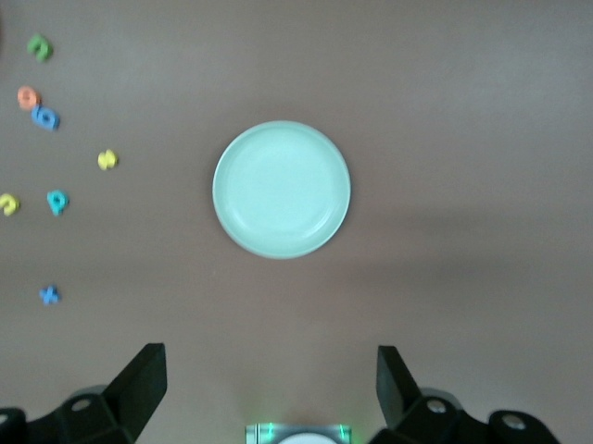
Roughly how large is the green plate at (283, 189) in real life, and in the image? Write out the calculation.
Physical size ≈ 20.0 cm
Opposite edges: (212, 190), (350, 190)
Apparent size = 350 - 212 = 138 px
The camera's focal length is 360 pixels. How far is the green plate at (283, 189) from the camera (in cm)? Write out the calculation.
Distance = focal length · physical size / apparent size = 360 · 20.0 / 138 = 52.2 cm
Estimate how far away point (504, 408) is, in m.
0.657
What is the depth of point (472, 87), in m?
0.508
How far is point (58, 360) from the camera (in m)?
0.621
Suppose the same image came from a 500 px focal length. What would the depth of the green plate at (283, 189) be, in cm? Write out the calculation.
Distance = focal length · physical size / apparent size = 500 · 20.0 / 138 = 72.5 cm
